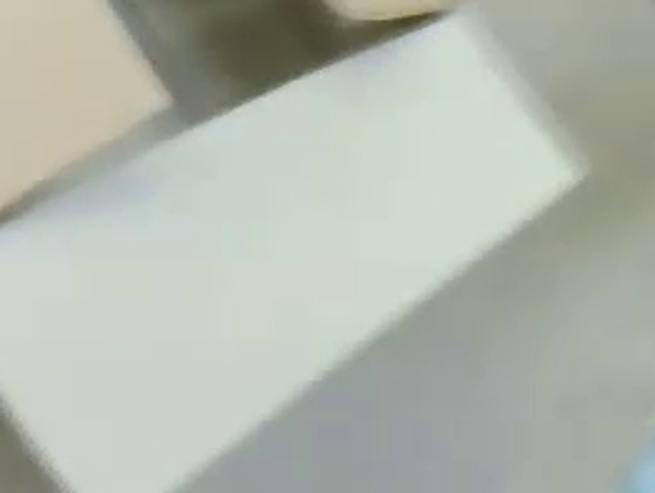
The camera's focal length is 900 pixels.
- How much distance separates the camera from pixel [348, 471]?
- 0.506 m
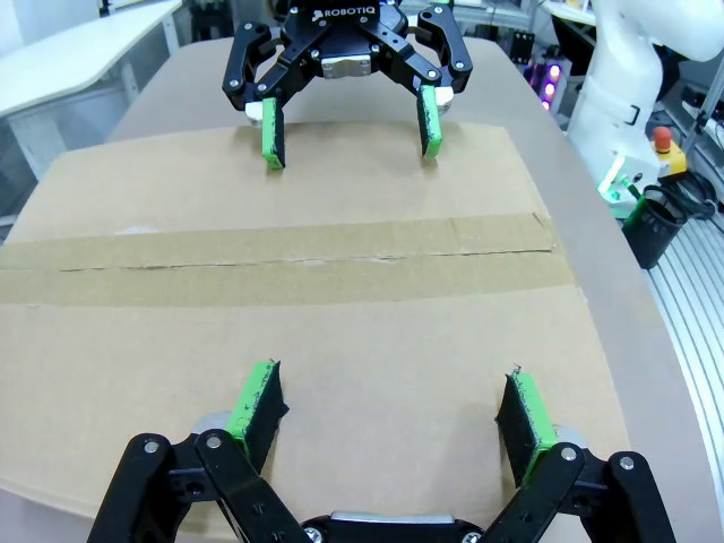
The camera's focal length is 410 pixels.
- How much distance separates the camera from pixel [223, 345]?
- 0.167 m
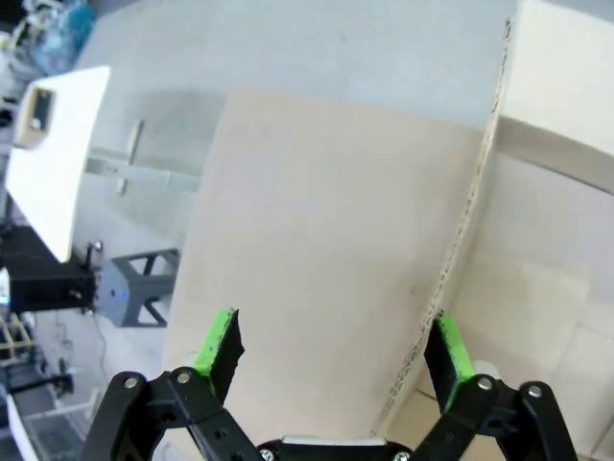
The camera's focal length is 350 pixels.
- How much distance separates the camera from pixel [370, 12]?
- 0.999 m
